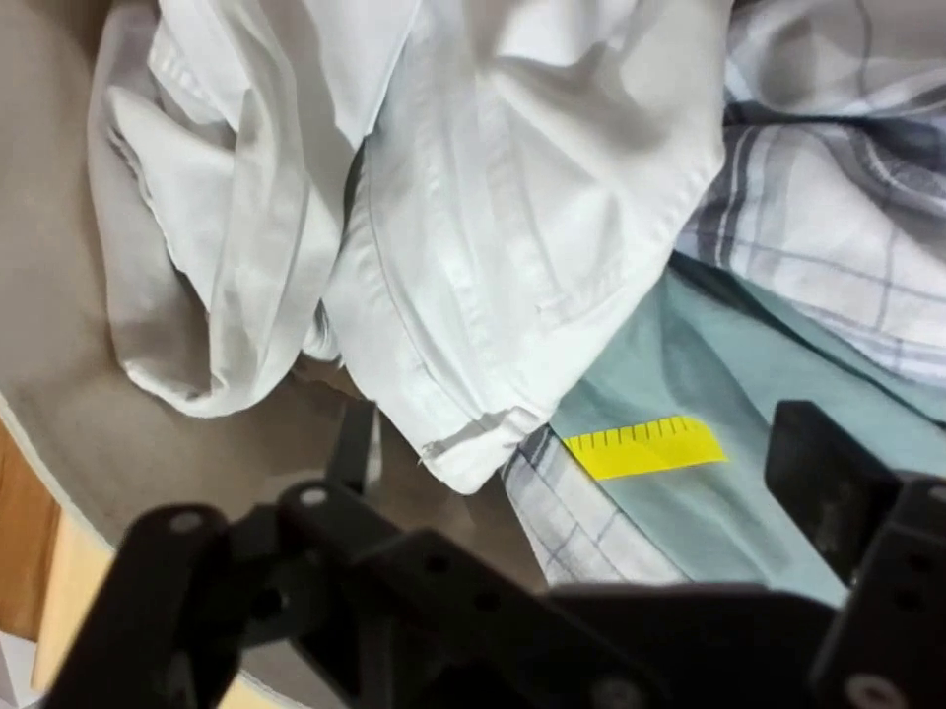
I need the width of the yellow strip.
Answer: 19 millimetres
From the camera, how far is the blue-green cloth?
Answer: 247 millimetres
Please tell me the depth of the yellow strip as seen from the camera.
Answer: 269 millimetres
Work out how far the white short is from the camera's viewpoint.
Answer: 254 millimetres
